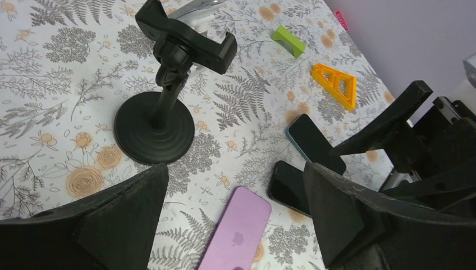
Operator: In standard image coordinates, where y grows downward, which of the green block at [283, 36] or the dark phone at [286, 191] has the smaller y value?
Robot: the green block
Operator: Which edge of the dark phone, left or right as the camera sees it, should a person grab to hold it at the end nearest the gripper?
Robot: left
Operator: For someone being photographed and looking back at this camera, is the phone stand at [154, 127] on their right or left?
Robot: right
